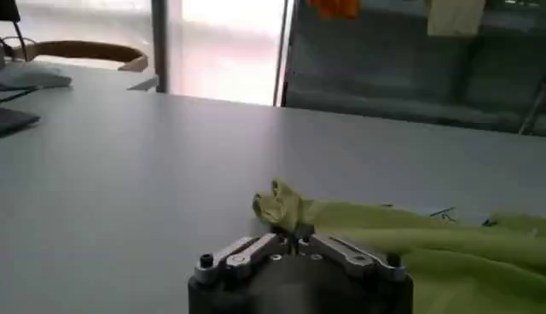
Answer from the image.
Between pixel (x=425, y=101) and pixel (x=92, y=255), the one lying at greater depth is pixel (x=425, y=101).
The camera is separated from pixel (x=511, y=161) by 45 centimeters.
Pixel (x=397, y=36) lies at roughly 138 centimeters from the camera.
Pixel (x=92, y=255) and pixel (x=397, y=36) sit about 156 centimeters from each other.
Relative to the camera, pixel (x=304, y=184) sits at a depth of 30 centimeters.
